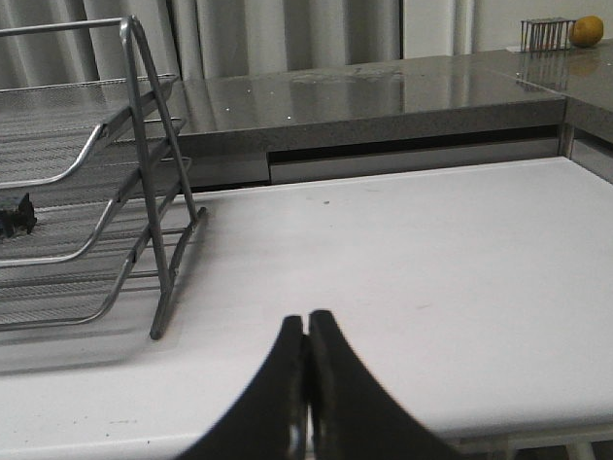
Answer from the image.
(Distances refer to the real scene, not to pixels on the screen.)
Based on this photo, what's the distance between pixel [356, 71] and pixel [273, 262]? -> 74.3 centimeters
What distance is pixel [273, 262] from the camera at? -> 53.8 centimeters
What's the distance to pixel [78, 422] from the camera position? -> 35.4 centimeters
